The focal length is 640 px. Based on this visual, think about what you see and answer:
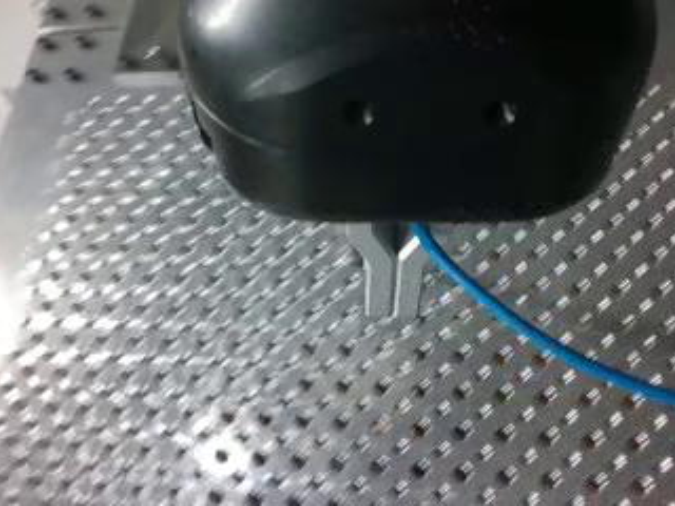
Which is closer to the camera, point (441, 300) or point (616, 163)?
point (441, 300)

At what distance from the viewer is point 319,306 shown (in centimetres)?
35.3

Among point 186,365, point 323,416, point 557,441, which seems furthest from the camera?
point 186,365

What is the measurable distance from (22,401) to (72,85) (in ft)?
0.74

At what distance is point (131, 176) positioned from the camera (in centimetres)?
41.7

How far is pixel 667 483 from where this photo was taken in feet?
0.94

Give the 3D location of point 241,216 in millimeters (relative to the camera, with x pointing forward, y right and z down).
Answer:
(387, -58, -22)

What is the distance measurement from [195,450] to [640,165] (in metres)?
0.29

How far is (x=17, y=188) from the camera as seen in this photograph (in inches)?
16.70

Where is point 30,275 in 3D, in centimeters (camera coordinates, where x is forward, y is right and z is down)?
(39.3, -18.6, 1.4)

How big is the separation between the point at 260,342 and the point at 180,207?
4.24 inches

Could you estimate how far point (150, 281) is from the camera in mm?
379

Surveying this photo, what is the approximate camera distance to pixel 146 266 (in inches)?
15.03

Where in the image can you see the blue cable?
(564, 355)

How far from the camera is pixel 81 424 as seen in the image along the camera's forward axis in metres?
0.34

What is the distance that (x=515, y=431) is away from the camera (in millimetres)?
308

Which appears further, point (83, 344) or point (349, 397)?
point (83, 344)

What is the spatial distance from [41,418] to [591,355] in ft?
0.96
